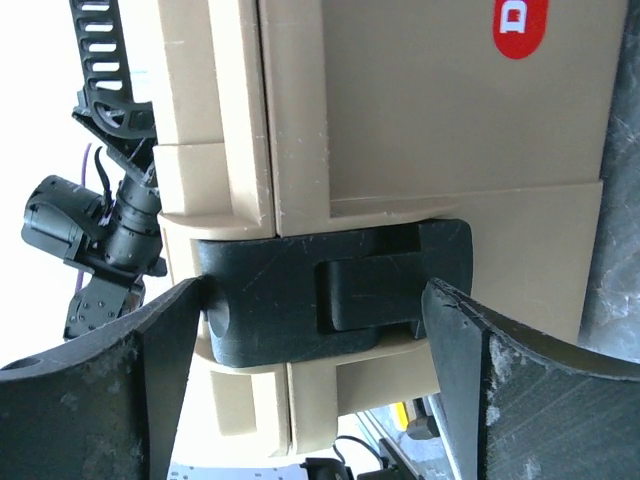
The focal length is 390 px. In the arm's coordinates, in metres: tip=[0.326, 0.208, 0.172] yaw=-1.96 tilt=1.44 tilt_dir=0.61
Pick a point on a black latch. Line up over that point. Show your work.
Black latch: pixel (335, 294)
Going straight down, the gripper lands at: (463, 275)
Gap right in the picture ~ 0.010 m, ignoring height (the point only appears left of the landing spot because of the viewpoint)
Gap up in the picture ~ 0.001 m
Picture right, in the arm's axes = (cos(yaw), sin(yaw)) = (cos(-1.96), sin(-1.96)) = (-0.379, -0.925)
Picture up, in the arm's axes = (-sin(yaw), cos(yaw)) = (0.925, -0.379)
Move = gap right * picture right + gap up * picture up = 0.010 * (-0.379, -0.925) + 0.001 * (0.925, -0.379) = (-0.003, -0.010) m
Target = tip + move = (0.326, 0.208) + (-0.003, -0.010) = (0.323, 0.198) m
Length of the move = sqrt((-0.003)**2 + (-0.010)**2) = 0.010 m
Lined up already (within 0.02 m)? 0.010 < 0.02, so yes
